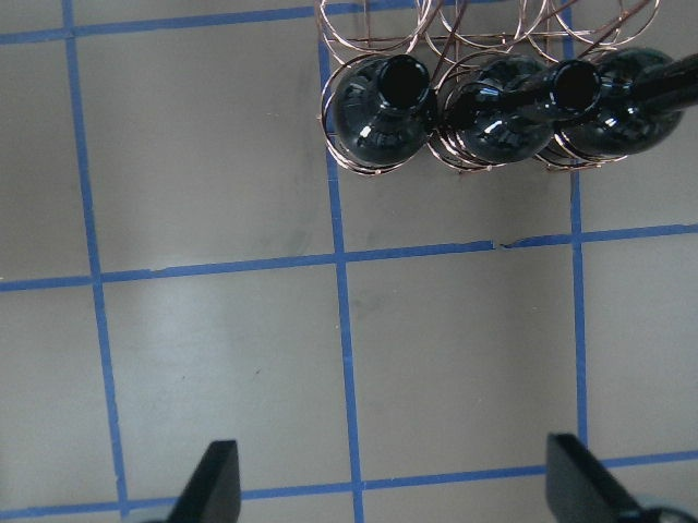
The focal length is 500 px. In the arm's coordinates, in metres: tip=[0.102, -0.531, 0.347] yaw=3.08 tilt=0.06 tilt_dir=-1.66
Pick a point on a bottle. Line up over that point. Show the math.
Bottle: at (384, 111)
Going straight down, the gripper lands at: (364, 306)
Error right in the image ≈ 0.006 m
Error up in the image ≈ 0.131 m
Image right, in the arm's axes = (cos(yaw), sin(yaw)) = (cos(3.08), sin(3.08)) = (-0.998, 0.062)
Image up, in the arm's axes = (-sin(yaw), cos(yaw)) = (-0.062, -0.998)
Move = error right × image right + error up × image up = 0.006 × (-0.998, 0.062) + 0.131 × (-0.062, -0.998) = (-0.014, -0.130) m
New position = tip + move = (0.102, -0.531) + (-0.014, -0.130) = (0.088, -0.661) m
Length of the move = √((-0.014)² + (-0.130)²) = 0.131 m
Lined up already (within 0.02 m)? 0.131 ≥ 0.02, so no
